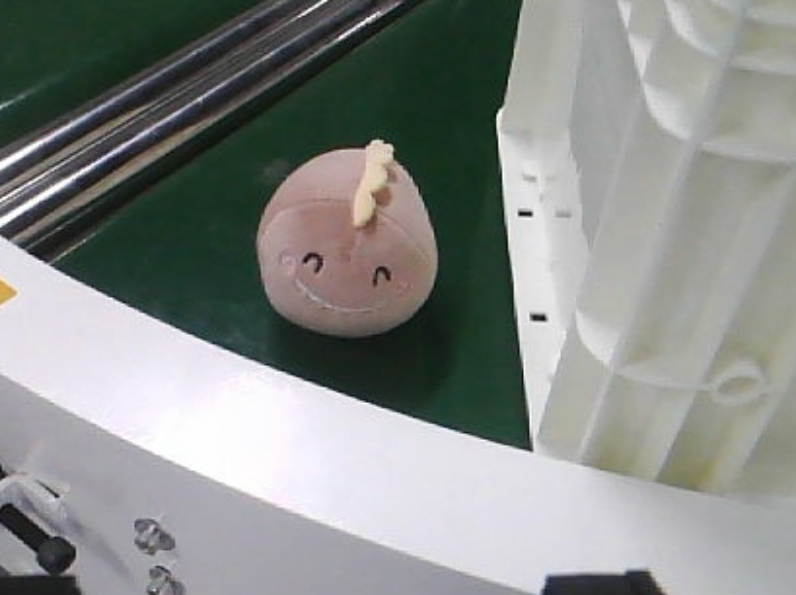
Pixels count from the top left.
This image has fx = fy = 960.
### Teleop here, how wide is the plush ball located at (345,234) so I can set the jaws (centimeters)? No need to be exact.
8 centimeters

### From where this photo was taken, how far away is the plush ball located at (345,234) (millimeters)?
403 millimeters

